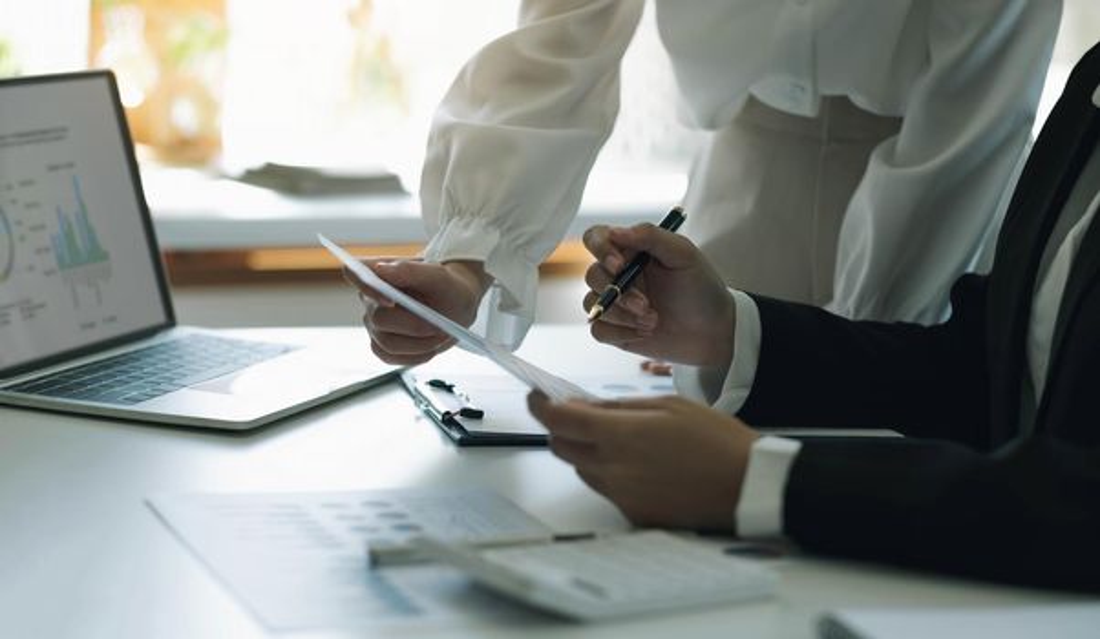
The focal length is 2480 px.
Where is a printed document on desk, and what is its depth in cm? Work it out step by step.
Position in the image: (331, 552)
Opposite edges: (181, 541), (547, 537)
Size in pixels = sqrt((547 - 181)^2 + (541 - 537)^2) = 366 px
True size ≈ 23.8 cm
Depth = focal length * true size / size in pixels = 2480 * 23.8 / 366 = 161.3 cm
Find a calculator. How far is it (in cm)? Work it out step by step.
Position in the image: (613, 572)
Opposite edges: (423, 550), (777, 579)
Size in pixels = sqrt((777 - 423)^2 + (579 - 550)^2) = 355 px
True size ≈ 21.9 cm
Depth = focal length * true size / size in pixels = 2480 * 21.9 / 355 = 153.0 cm
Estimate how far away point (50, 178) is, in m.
2.226
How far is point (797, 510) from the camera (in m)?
1.603
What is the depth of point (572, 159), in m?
2.205
